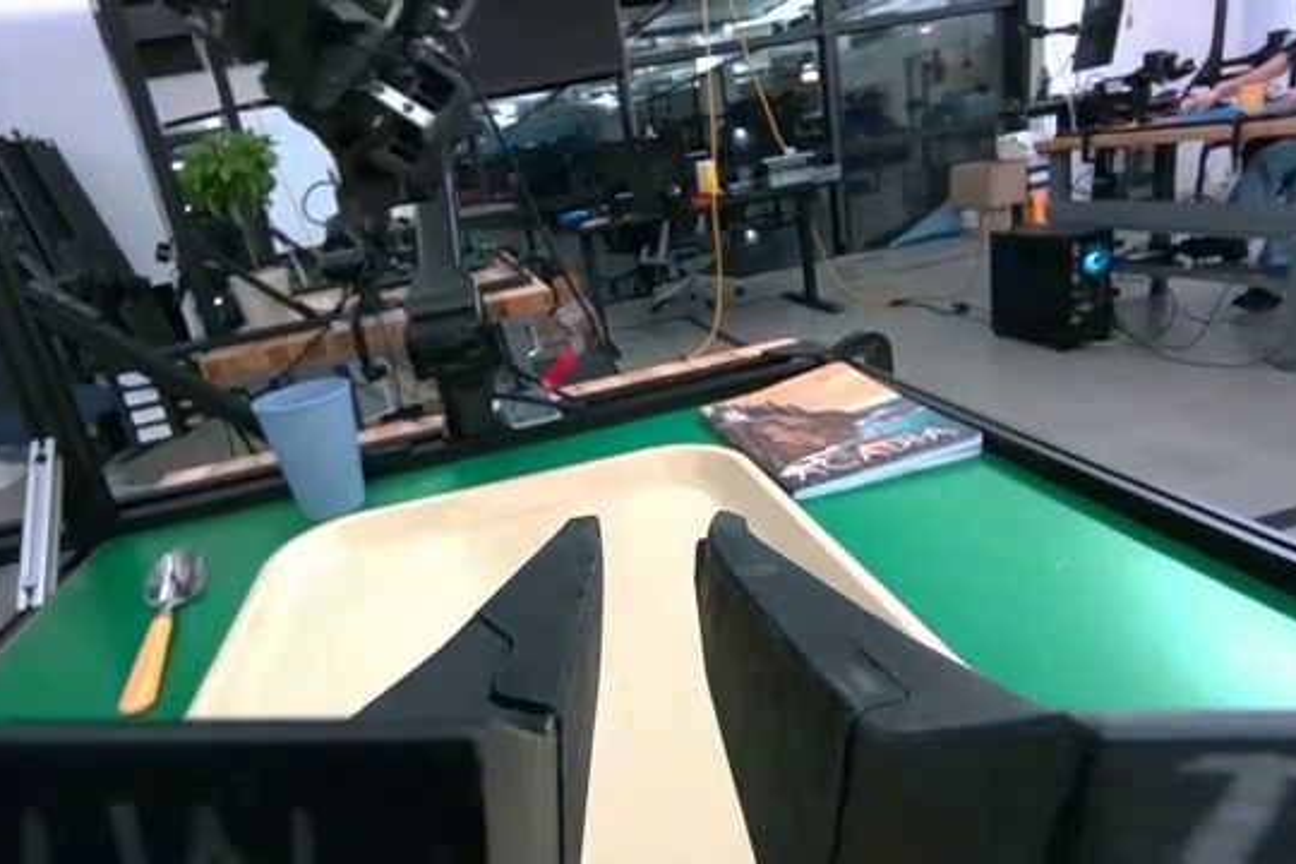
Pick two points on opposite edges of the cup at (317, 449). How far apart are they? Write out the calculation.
Physical size ≈ 6.7 cm
Edge pixels: (278, 463), (356, 437)
Apparent size = sqrt((356 - 278)^2 + (463 - 437)^2) = 82 px
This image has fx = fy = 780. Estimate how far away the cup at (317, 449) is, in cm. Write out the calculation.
Depth = focal length * physical size / apparent size = 780 * 6.7 / 82 = 63.7 cm
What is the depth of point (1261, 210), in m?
2.796
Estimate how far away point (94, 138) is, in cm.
378.7
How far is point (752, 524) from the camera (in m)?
0.512
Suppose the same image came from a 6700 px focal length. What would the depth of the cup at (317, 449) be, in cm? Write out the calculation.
Depth = focal length * physical size / apparent size = 6700 * 6.7 / 82 = 547.4 cm
